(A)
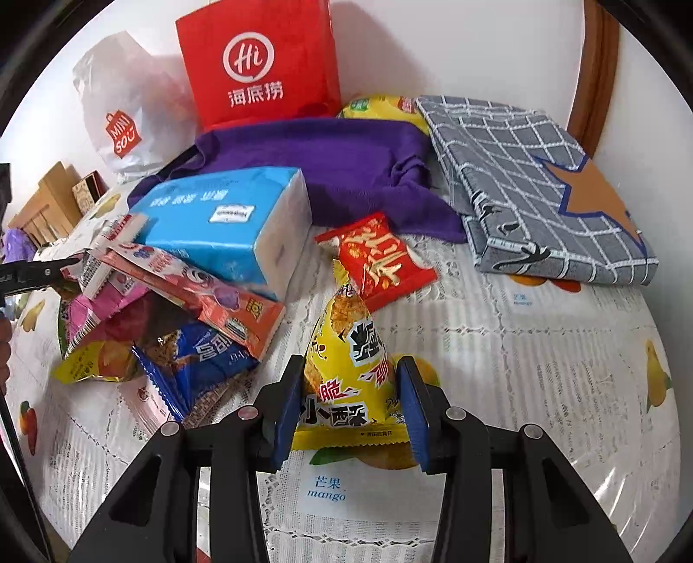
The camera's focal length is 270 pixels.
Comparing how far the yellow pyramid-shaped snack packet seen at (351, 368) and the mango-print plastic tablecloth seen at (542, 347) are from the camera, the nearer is the yellow pyramid-shaped snack packet.
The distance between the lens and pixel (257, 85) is 28.3 cm.
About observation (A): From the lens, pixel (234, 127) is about 33.7 cm away.
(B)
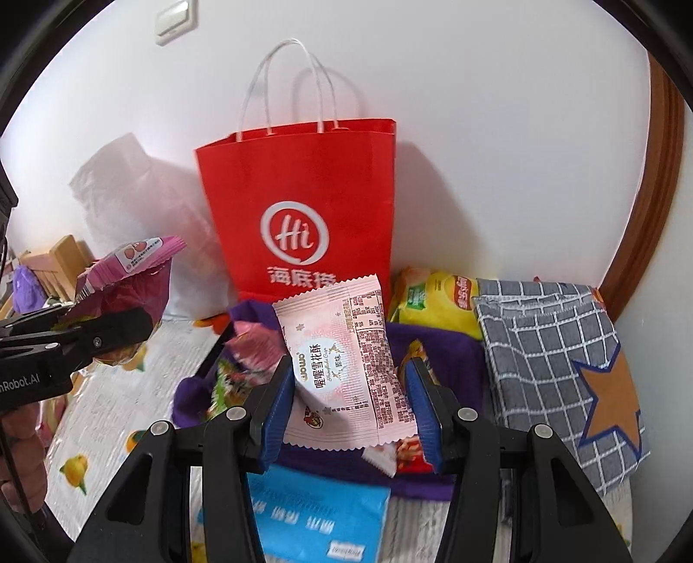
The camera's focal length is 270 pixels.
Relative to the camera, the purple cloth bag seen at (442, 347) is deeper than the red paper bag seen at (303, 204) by 6.3 cm.
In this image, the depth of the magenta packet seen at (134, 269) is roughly 10.5 cm.
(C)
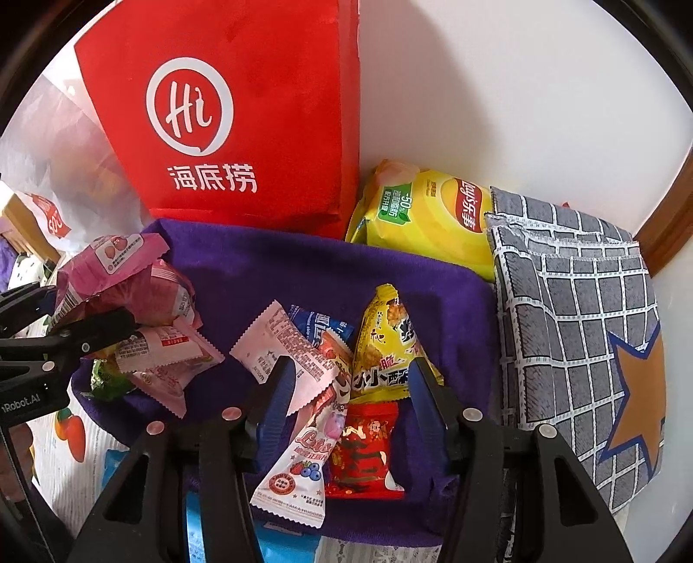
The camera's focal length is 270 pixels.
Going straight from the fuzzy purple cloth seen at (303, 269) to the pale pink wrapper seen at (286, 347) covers 8.5 cm.
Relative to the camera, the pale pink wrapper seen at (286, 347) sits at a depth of 16.4 cm.
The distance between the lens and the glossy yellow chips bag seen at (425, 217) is 22.0 cm.
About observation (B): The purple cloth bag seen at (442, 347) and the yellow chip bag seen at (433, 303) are 6.5 cm apart.
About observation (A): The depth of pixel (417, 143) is 24.3 cm.
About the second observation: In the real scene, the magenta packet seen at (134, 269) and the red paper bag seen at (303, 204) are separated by 19.3 cm, point to point.
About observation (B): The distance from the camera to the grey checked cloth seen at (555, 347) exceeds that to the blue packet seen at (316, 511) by 14.1 cm.
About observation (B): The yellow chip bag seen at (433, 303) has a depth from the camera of 36.4 cm.
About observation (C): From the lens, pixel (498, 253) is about 18.1 cm away.
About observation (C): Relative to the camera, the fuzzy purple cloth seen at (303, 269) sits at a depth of 22.8 cm.
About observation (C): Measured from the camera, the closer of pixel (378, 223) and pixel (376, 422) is pixel (376, 422).
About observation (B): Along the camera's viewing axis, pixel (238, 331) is 31.7 cm out.
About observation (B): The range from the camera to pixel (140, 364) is 32.2 cm.
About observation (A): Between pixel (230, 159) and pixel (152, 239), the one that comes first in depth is pixel (152, 239).
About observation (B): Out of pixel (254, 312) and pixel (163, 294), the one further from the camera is pixel (254, 312).
